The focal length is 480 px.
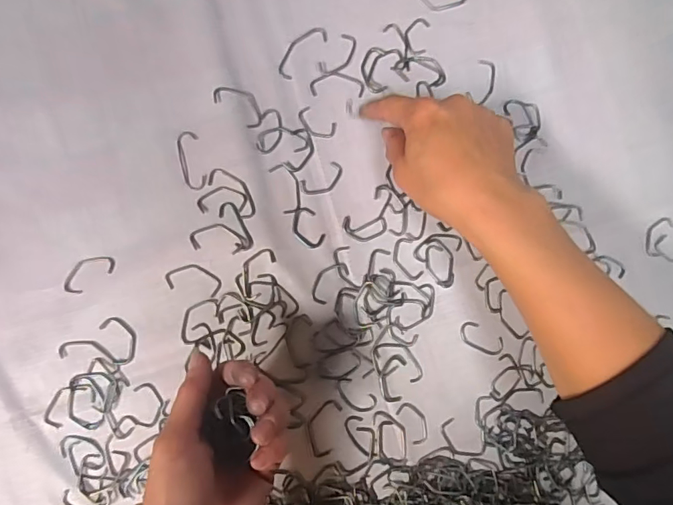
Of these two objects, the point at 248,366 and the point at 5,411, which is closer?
the point at 248,366

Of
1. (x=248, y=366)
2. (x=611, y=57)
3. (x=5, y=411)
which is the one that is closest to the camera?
(x=248, y=366)

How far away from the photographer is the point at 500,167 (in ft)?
0.912

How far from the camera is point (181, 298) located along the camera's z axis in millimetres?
359

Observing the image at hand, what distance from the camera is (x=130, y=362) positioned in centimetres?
35.5

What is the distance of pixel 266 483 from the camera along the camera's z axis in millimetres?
285

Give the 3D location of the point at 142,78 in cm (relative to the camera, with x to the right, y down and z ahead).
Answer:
(-14.3, -12.8, 36.8)

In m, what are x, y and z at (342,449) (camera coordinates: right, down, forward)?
(0.005, 0.149, 0.356)

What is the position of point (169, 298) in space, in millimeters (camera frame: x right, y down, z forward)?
(-123, 34, 358)

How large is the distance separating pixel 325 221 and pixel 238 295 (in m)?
0.085

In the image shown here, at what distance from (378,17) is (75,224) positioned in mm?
275

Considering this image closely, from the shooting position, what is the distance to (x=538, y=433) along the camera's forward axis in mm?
360

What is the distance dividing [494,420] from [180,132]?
0.325 meters

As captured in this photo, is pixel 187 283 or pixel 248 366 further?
pixel 187 283

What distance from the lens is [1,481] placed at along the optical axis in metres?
0.347

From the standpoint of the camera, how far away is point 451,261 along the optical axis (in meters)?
0.369

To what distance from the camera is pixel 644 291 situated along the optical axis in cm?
37.4

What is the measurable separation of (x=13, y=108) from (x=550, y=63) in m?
0.404

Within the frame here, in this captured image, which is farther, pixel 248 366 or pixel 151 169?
pixel 151 169

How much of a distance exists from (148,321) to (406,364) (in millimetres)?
195

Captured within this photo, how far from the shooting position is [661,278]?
1.230 feet

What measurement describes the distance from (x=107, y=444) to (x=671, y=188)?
1.574 feet

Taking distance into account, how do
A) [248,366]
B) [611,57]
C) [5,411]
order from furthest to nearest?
[611,57]
[5,411]
[248,366]
